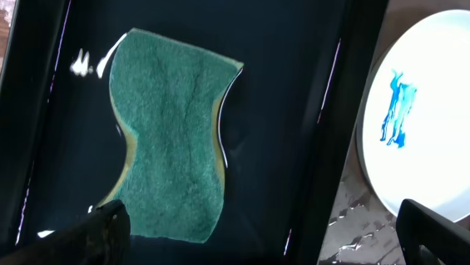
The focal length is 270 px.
Operator: If the gripper visits the green sponge and then comes home, is the homeward part of the trip rightward as seen from the wrist camera?
Robot: Yes
Operator: With the camera's rightward direction counted as positive, is the sideways correction the gripper needs to line up with the green sponge negative or positive?
Robot: Negative
